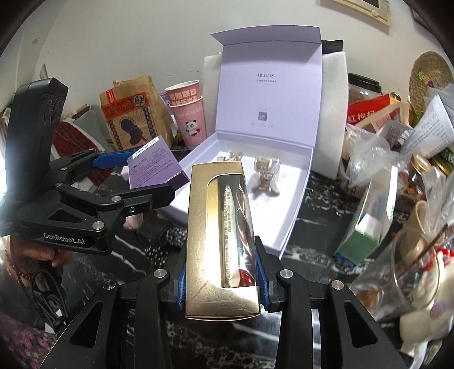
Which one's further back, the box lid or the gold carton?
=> the box lid
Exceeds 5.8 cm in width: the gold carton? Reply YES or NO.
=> NO
